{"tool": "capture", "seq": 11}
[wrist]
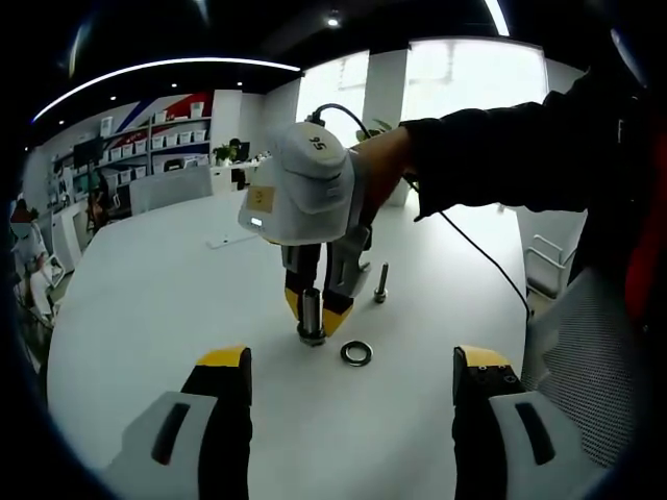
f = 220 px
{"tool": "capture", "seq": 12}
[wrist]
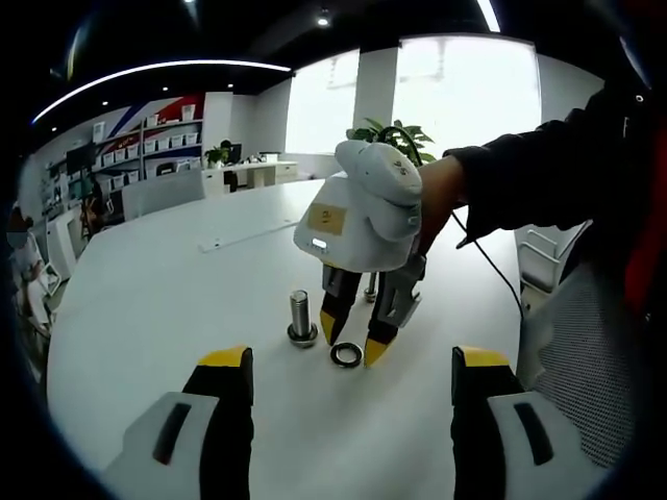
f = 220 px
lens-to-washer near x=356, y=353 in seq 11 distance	23 cm
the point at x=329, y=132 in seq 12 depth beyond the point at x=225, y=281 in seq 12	283 cm
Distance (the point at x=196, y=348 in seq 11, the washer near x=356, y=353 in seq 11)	19 cm
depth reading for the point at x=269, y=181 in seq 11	12 cm
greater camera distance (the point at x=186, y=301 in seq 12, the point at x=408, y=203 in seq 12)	The point at x=186, y=301 in seq 12
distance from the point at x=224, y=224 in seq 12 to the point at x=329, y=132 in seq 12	320 cm
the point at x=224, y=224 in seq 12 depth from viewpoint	56 cm
